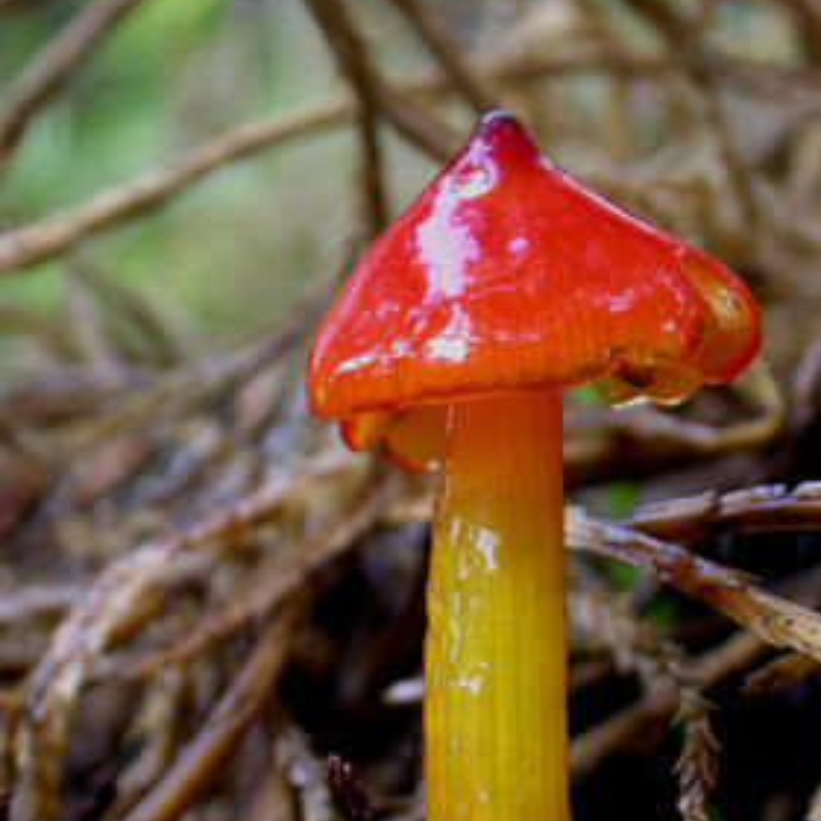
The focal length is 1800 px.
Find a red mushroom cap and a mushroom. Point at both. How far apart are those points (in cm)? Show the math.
Red mushroom cap: pixel (520, 300), depth ≈ 10.4 cm
Mushroom: pixel (502, 579), depth ≈ 11.7 cm
Gap in the image plane ≈ 1.6 cm
Depth gap = 11.7 - 10.4 = 1.3 cm
Total distance = sqrt(gap in the image plane^2 + depth gap^2) = sqrt(1.6^2 + 1.3^2) = 2.1 cm
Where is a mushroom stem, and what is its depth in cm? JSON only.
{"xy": [508, 799], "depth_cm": 11.5}
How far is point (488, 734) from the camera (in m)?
0.12
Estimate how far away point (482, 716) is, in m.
0.12
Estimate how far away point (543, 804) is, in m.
0.12
